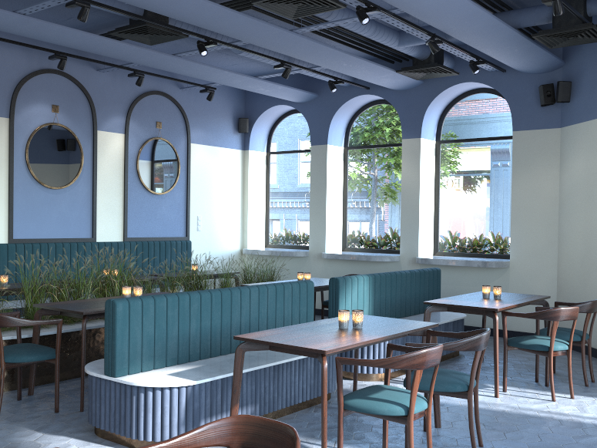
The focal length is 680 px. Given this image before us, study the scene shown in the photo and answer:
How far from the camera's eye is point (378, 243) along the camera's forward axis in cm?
1073

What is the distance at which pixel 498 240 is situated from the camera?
31.5 feet

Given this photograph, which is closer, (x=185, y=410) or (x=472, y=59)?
(x=185, y=410)

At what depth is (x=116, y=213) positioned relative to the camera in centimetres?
956

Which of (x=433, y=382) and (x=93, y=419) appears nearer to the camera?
(x=433, y=382)

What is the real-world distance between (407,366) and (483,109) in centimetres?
679

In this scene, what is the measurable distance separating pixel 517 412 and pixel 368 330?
5.62 ft

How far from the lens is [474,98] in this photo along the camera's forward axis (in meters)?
9.83

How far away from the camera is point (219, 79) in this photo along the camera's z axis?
364 inches

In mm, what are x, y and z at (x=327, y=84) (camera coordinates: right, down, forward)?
(440, -2174, 10726)

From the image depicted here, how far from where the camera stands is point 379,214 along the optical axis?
422 inches

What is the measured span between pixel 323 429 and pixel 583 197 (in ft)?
18.2

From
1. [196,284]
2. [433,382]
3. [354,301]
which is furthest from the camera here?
[196,284]

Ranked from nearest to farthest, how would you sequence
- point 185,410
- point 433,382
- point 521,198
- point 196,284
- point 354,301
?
1. point 433,382
2. point 185,410
3. point 354,301
4. point 196,284
5. point 521,198

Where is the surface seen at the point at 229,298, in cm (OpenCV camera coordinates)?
(-53, 56, 517)

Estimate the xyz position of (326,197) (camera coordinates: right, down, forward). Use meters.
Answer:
(0.43, -0.42, 10.73)

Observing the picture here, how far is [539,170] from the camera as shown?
8.79m

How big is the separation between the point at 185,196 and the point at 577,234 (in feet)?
18.5

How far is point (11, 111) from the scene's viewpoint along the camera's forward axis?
8226 millimetres

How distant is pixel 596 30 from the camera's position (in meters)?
6.85

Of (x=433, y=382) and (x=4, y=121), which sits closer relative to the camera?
(x=433, y=382)

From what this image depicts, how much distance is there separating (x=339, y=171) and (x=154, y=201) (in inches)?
117

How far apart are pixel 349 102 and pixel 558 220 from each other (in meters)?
3.61
